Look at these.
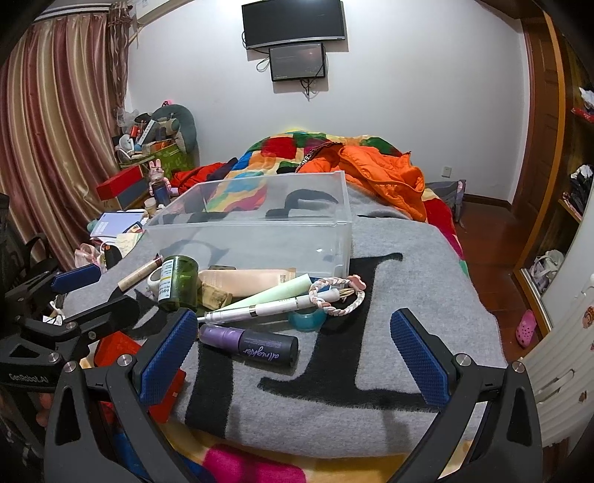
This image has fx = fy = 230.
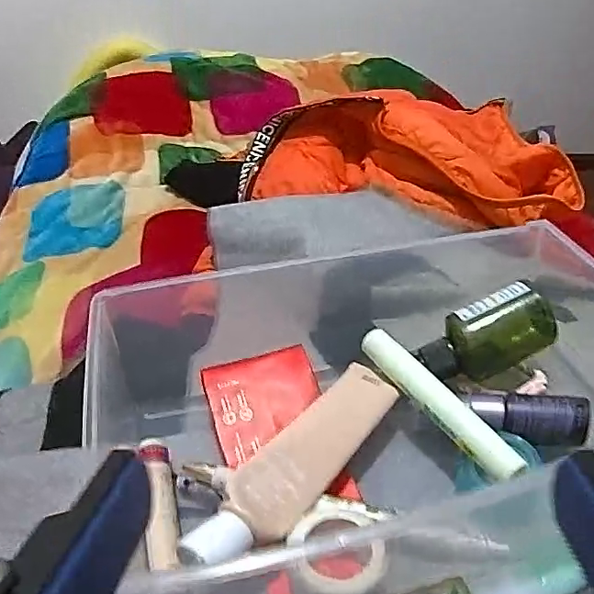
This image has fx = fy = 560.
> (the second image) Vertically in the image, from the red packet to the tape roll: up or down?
Down.
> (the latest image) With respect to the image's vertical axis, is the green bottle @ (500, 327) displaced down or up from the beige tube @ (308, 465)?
Up.
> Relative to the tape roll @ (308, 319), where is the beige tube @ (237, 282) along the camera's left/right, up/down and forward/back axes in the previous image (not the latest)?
7.1 cm left, 2.7 cm up, 3.8 cm forward.
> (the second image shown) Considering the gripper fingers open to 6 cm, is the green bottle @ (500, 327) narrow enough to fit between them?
Yes.
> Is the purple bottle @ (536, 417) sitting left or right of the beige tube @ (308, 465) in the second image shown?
Right.
